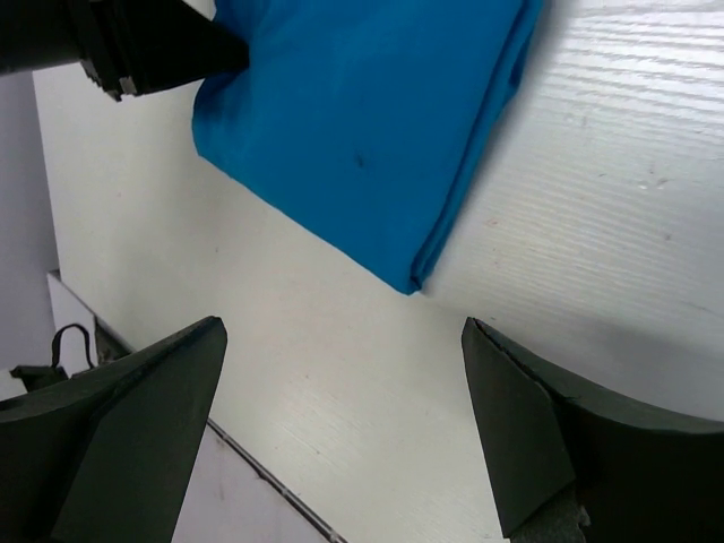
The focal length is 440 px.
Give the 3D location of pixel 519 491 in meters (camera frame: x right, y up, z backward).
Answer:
(0.035, -0.048, -0.098)

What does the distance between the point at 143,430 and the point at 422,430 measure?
8.94 inches

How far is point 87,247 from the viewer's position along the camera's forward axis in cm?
62.2

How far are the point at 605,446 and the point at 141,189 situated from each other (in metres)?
0.51

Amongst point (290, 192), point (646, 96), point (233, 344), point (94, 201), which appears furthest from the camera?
point (94, 201)

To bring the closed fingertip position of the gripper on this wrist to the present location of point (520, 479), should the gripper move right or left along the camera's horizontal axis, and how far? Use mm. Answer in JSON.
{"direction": "right", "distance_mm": 41}

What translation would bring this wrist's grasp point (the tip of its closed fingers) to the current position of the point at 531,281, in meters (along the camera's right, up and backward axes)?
(0.092, 0.015, -0.075)

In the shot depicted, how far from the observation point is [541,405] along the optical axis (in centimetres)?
8.7

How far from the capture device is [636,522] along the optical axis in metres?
0.06

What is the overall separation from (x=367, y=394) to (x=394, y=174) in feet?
0.53

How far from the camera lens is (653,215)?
0.604 feet

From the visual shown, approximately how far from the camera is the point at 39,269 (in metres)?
0.75

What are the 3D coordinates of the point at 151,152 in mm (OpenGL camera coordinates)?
(-213, 127, -444)

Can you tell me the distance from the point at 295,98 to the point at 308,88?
1.3 cm

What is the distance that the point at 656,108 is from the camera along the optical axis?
0.17 metres

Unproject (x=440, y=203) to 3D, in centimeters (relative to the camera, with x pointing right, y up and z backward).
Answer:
(4.1, 4.0, -23.3)

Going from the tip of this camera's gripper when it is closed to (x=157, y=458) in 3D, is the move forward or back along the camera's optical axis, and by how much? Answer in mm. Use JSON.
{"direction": "back", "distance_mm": 48}

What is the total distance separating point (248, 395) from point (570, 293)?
317mm

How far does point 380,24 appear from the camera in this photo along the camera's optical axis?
0.23 meters

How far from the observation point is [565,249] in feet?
0.69

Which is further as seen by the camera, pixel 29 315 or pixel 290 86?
pixel 29 315

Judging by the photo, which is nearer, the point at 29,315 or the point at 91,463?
the point at 91,463

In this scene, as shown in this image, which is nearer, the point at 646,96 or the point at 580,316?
the point at 646,96

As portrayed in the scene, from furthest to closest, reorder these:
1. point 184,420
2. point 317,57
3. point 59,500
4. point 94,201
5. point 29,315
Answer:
point 29,315, point 94,201, point 317,57, point 184,420, point 59,500

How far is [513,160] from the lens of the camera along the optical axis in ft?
0.71

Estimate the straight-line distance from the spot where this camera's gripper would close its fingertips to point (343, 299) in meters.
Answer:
0.16

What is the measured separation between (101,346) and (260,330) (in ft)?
1.33
